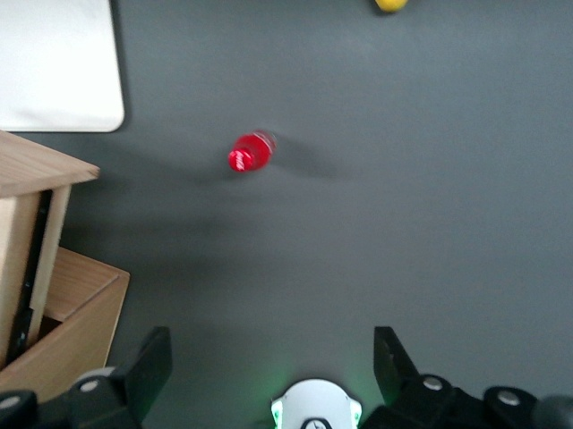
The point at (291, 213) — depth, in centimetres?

61.9 centimetres

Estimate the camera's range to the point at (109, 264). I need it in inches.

26.1 inches

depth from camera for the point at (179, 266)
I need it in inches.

25.9 inches

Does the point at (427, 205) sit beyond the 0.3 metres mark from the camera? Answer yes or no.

yes

